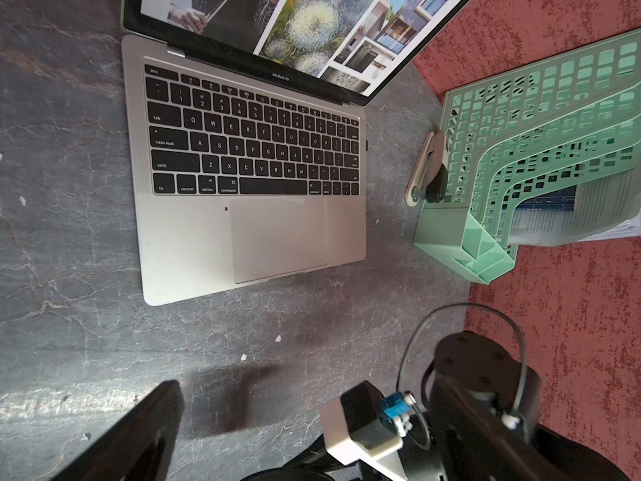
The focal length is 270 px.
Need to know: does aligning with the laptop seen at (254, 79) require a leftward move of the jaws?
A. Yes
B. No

A

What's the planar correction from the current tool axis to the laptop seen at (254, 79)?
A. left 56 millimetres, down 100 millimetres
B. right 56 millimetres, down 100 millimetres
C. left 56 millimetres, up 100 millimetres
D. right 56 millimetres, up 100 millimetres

C

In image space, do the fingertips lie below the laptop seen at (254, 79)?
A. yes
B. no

A

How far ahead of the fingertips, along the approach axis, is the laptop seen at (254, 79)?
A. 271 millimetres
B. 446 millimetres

A

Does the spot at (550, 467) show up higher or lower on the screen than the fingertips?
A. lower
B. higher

A

